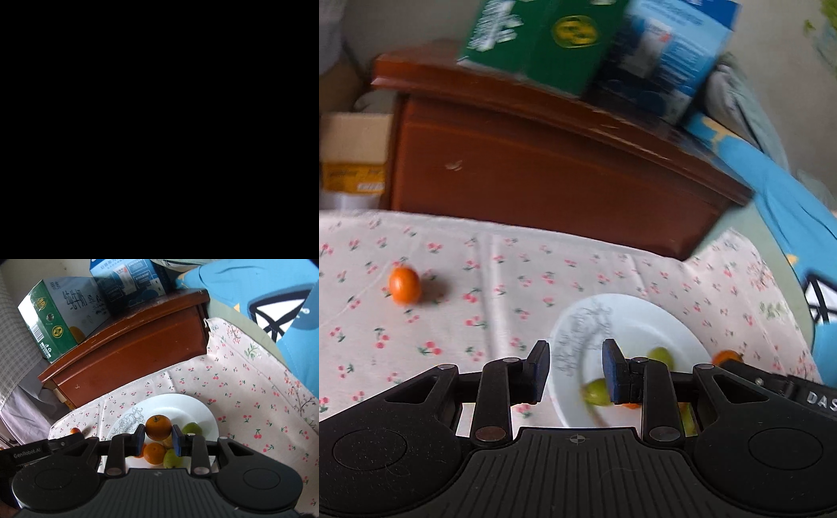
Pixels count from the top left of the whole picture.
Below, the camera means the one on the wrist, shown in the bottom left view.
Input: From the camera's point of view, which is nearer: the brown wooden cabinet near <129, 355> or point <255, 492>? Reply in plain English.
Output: The brown wooden cabinet near <129, 355> and point <255, 492> differ in depth, and the closer of them is point <255, 492>.
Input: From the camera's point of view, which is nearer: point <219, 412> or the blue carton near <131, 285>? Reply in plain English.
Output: Point <219, 412> and the blue carton near <131, 285> differ in depth, and the closer of them is point <219, 412>.
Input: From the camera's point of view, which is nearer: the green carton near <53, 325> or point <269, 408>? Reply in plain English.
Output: The green carton near <53, 325> and point <269, 408> differ in depth, and the closer of them is point <269, 408>.
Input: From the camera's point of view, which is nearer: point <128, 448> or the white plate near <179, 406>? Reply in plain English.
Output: Point <128, 448> and the white plate near <179, 406> differ in depth, and the closer of them is point <128, 448>.
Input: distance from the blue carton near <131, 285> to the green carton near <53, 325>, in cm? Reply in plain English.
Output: The distance separating the blue carton near <131, 285> and the green carton near <53, 325> is roughly 31.1 centimetres.
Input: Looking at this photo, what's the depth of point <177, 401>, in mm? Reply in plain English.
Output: From the viewpoint of this photo, point <177, 401> is 283 millimetres away.
